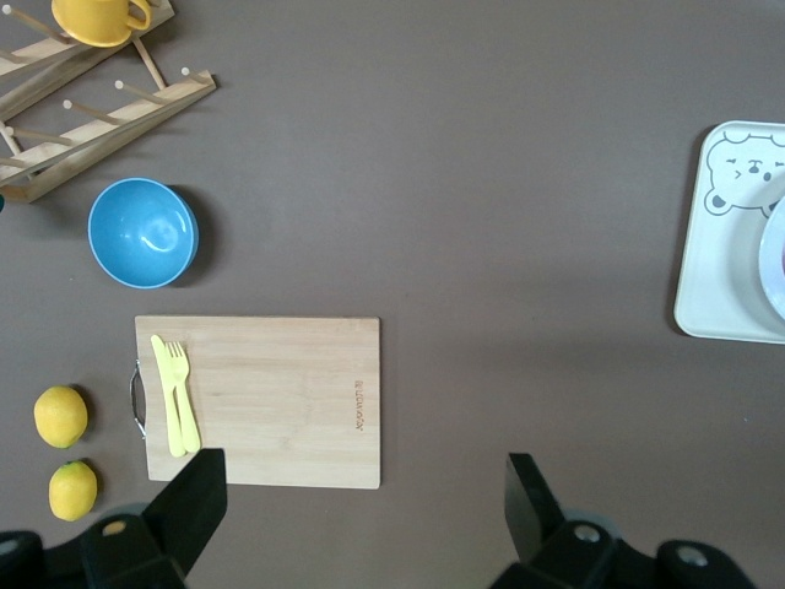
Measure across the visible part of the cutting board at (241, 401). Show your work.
Physical span ≈ 32.6 cm
Opposite edges: (145, 400), (380, 403)
Span in pixels = √((380 − 145)² + (403 − 400)²) = 235 px
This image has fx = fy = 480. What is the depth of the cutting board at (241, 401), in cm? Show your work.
Depth = focal length × physical span / span in pixels = 480 × 32.6 / 235 = 66.6 cm
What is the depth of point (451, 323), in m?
0.629
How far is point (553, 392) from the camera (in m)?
0.636
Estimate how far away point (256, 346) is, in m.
0.635
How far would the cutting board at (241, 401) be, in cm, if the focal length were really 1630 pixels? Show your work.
Depth = focal length × physical span / span in pixels = 1630 × 32.6 / 235 = 226.1 cm
